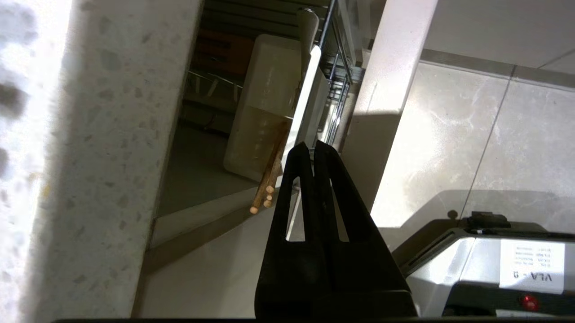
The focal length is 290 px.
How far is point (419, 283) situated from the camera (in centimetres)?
58.8

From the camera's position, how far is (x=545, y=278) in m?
0.522

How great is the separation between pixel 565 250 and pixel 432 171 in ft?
1.169

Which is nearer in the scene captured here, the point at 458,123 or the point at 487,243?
the point at 487,243

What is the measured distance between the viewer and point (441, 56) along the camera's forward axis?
784 mm

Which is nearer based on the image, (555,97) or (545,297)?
(545,297)

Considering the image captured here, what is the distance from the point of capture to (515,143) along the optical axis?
766 millimetres

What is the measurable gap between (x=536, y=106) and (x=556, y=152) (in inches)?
5.07

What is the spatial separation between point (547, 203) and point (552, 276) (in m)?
0.327

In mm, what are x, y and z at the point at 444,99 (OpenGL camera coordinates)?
(440, 183, -800)

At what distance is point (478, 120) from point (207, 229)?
0.809m

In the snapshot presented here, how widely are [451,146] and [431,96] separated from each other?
0.153 m

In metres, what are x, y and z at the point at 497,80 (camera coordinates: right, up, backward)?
(0.557, 0.225, -0.755)

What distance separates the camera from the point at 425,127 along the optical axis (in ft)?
2.685

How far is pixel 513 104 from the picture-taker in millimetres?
753

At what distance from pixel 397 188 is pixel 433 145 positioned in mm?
158

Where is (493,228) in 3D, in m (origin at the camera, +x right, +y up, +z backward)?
(0.421, -0.128, -0.583)

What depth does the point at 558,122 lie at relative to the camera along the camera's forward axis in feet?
2.389

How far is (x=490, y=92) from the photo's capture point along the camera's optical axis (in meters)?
0.766

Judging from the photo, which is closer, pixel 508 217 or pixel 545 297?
pixel 545 297

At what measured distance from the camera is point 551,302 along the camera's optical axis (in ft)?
1.722
